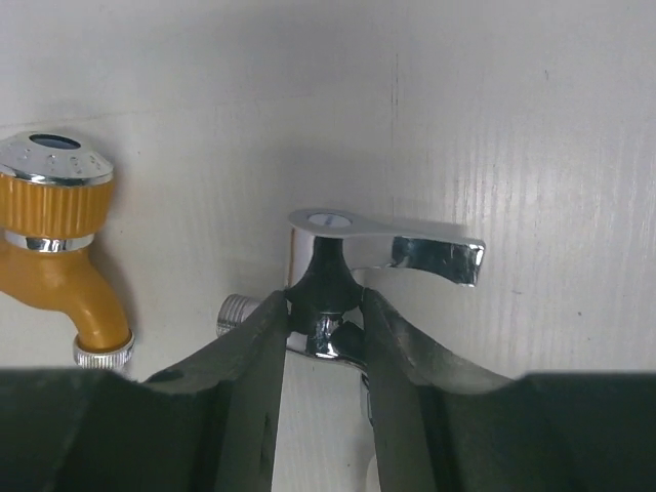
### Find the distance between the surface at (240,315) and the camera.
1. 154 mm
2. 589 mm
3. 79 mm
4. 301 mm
1.

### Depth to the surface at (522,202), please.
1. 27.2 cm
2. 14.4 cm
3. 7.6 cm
2.

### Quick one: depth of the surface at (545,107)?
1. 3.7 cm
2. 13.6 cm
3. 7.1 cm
2.

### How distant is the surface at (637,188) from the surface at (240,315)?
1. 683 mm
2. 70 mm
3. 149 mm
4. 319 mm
3.

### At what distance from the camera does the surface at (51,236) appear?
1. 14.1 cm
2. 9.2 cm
1.

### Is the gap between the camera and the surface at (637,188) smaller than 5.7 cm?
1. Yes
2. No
2.

